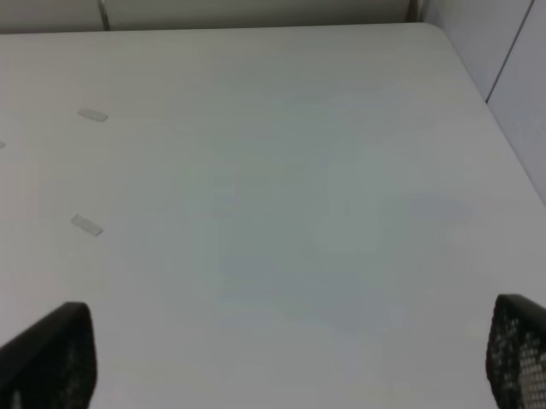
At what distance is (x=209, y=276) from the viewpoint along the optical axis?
426 millimetres

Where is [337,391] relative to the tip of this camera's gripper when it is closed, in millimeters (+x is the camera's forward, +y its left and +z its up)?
(247, -42, -100)

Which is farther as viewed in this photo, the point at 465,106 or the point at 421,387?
the point at 465,106

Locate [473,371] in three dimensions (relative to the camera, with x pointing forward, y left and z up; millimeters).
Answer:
(379, -148, -119)

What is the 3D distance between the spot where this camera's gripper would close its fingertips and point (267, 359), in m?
0.275

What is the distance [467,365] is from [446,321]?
36 mm

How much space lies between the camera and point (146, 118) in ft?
1.863

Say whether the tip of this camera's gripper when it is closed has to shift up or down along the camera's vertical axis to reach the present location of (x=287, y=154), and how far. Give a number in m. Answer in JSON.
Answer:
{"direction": "up", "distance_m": 0.086}

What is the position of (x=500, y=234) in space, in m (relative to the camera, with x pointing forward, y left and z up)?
(0.464, -0.205, -0.024)

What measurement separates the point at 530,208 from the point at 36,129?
1.649 ft

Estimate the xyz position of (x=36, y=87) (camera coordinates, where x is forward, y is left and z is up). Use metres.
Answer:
(0.600, 0.271, 0.139)

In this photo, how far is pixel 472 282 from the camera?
43.0cm

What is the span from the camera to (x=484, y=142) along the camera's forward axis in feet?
1.796

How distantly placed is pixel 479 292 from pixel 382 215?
4.17 inches

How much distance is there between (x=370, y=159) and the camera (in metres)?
0.528

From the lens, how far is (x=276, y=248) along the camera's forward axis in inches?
17.71

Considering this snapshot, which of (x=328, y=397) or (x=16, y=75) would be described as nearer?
(x=328, y=397)

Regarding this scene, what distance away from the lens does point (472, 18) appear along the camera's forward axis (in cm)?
62.4

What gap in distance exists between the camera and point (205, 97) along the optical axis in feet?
1.949

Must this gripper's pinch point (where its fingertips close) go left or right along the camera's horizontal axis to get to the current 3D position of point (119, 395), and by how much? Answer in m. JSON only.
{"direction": "left", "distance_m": 0.111}

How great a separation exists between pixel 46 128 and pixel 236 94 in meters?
0.210

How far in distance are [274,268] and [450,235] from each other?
16.2cm

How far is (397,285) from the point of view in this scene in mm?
427

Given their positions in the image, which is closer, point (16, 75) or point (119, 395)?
point (119, 395)

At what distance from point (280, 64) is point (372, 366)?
0.400m
